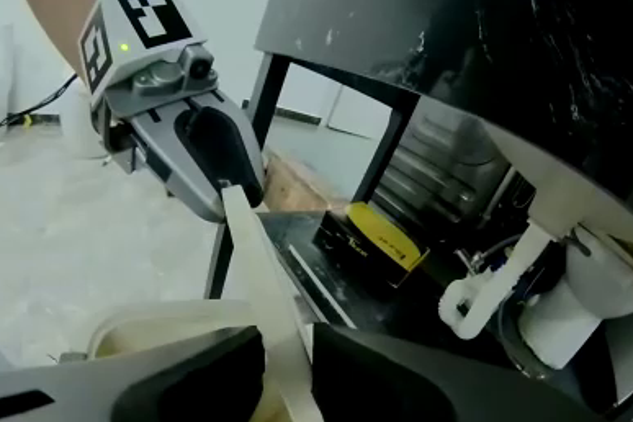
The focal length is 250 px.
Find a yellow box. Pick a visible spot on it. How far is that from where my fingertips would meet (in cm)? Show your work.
Where the fingertips would meet: at (271, 323), depth ≈ 10.7 cm
Yellow box: at (388, 242), depth ≈ 57.7 cm
Forward = object depth - fingertip depth = 57.7 - 10.7 = 47.0 cm
Right of the fingertips ≈ 25.5 cm
Down from the fingertips ≈ 3.5 cm
Straight-line distance = √(forward² + right² + down²) = √(47.0² + 25.5² + 3.5²) = 53.6 cm
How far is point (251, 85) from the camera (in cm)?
206.0
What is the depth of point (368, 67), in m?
0.22
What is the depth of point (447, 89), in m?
0.16
